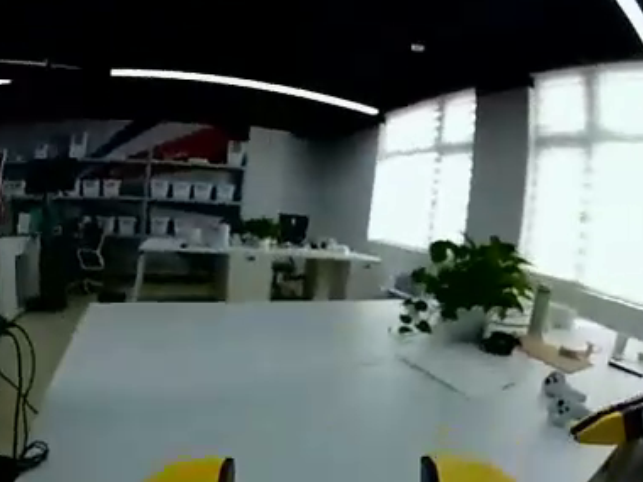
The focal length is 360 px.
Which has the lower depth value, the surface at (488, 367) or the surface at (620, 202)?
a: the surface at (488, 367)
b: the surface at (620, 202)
a

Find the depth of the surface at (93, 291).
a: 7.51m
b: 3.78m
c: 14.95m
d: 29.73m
b

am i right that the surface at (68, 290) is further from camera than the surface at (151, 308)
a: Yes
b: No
a

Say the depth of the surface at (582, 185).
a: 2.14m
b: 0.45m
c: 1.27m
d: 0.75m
a

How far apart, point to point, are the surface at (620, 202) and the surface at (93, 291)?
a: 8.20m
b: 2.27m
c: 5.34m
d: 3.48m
c

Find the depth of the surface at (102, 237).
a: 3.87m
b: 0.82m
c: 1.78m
a

